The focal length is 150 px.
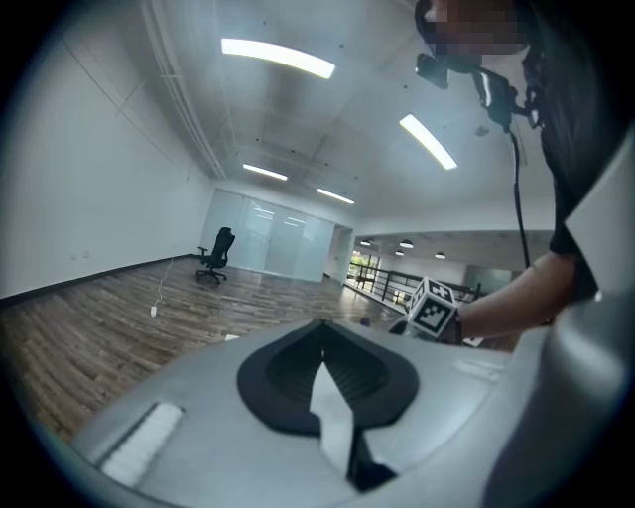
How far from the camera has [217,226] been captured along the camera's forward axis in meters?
3.952

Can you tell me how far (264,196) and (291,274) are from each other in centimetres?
259.4

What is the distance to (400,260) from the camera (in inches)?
202.34

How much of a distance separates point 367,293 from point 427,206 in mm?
3072

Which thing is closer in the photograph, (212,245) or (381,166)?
(381,166)

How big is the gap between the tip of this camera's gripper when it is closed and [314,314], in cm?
254.9

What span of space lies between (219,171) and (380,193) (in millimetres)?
4836

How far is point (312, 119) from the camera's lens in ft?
8.068

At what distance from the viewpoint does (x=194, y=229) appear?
3486 mm

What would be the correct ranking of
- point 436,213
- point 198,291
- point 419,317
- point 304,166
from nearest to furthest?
1. point 419,317
2. point 198,291
3. point 436,213
4. point 304,166

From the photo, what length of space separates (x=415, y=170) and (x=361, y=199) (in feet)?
8.260

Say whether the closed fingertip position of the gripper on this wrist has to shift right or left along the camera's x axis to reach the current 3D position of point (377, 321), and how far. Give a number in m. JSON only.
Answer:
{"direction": "right", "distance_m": 1.109}

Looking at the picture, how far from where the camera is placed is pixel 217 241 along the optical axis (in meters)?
2.479

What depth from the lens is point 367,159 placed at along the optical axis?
326.5 cm

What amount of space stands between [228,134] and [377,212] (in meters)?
4.852

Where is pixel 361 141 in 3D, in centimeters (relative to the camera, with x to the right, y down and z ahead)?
(94.2, -230.3, 277.7)

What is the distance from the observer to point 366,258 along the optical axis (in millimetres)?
5322

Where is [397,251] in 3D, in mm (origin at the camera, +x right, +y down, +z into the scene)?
(2874, 129, 5067)

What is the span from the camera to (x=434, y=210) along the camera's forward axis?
294.0 centimetres

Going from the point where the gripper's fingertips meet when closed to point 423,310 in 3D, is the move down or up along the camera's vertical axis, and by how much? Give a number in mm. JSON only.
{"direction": "down", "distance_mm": 55}

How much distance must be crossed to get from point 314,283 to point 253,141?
4.498 m

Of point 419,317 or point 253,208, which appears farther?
point 253,208

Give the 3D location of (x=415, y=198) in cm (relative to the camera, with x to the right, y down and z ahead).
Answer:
(258.2, -130.5, 348.3)

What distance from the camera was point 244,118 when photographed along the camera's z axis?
2520 millimetres

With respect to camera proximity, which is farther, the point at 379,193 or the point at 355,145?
the point at 379,193

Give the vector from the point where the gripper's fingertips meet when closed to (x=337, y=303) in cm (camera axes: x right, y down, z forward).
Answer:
(44.6, 120.8, 318.2)

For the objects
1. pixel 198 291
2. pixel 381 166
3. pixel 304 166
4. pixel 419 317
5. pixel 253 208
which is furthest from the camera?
pixel 253 208
